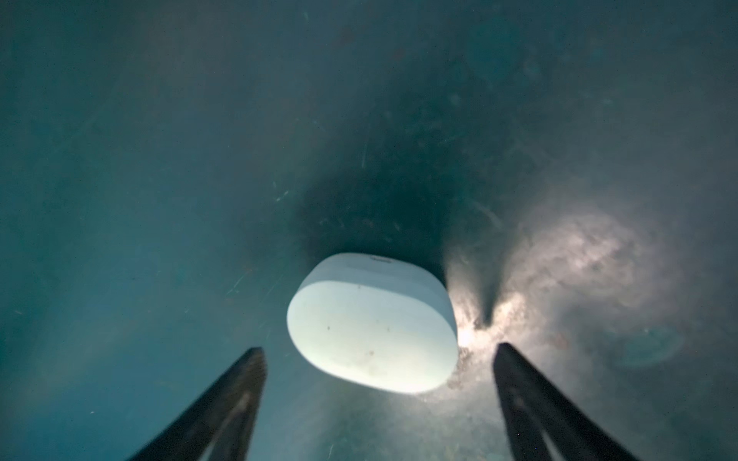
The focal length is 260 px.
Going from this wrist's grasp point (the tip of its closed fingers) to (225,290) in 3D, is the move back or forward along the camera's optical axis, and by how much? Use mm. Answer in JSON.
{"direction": "forward", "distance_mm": 33}

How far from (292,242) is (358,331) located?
0.05 metres

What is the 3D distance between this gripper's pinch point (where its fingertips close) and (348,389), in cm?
5.3

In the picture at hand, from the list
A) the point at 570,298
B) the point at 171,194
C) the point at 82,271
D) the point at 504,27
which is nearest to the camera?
the point at 504,27

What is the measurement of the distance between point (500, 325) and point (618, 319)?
3.9 cm

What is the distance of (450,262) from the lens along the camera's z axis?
0.10 meters

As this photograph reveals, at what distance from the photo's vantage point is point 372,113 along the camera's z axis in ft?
0.28

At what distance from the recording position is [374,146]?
0.293ft

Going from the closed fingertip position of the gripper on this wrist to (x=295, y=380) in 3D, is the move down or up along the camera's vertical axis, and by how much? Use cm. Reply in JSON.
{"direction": "down", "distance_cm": 3.5}

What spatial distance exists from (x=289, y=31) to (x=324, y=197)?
52mm

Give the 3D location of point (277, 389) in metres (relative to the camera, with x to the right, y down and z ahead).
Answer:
(-0.052, 0.094, 0.144)

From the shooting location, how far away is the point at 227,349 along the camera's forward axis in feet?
0.46

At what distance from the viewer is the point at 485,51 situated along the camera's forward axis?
0.245 ft

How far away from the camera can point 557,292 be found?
93mm

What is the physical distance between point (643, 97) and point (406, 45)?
6.7 centimetres

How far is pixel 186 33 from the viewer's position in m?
0.09

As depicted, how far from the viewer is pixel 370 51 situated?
0.08 meters

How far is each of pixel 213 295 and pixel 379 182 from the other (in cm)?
10.3

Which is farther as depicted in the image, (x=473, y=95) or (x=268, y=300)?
(x=268, y=300)

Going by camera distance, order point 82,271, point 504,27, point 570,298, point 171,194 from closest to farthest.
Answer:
point 504,27 < point 570,298 < point 171,194 < point 82,271

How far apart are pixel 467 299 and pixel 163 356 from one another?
0.586 ft

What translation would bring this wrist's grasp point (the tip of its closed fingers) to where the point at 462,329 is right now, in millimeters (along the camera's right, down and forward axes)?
(38, -4, 12)

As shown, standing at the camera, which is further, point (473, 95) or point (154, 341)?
point (154, 341)

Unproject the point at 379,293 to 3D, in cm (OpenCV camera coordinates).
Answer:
(0.2, 2.4, 8.0)

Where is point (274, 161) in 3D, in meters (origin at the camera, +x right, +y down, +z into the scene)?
(-0.037, -0.017, 0.099)

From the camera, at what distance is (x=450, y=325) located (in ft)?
0.26
